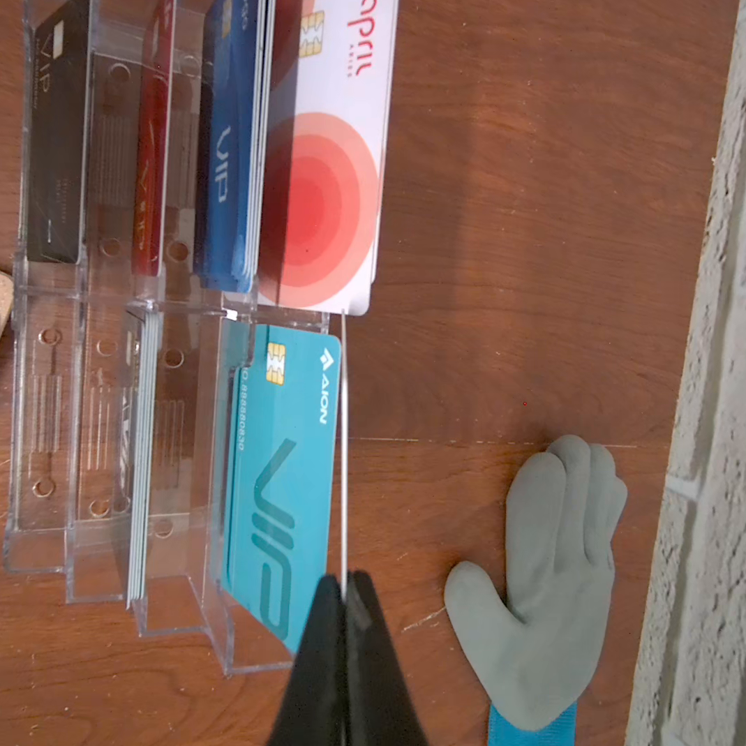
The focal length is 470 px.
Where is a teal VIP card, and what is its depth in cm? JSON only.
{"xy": [284, 410], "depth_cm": 14.5}
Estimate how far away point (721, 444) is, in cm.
32.8
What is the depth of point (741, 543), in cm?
31.3
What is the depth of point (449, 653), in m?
0.293
